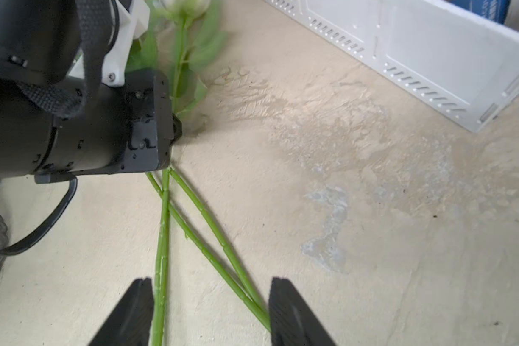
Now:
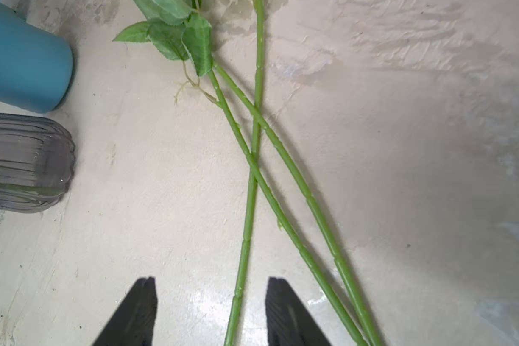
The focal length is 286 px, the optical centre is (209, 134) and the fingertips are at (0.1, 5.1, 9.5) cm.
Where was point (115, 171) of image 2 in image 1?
[50, 240]
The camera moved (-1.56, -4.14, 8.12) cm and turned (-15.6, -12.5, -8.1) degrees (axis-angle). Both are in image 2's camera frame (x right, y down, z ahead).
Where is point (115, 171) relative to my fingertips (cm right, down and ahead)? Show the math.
In image 1: (50, 240)
Lens distortion: small, but non-square pixels can throw off triangulation
Estimated depth ≈ 29.7 cm
Right of the camera ≈ -9.8 cm
Down from the camera ≈ 3.6 cm
Offset = (right, down, depth) − fingertips = (-9.8, 3.6, 29.7) − (0.1, 5.1, 9.5) = (-9.9, -1.5, 20.2) cm
Is that point where the fingertips would close? no
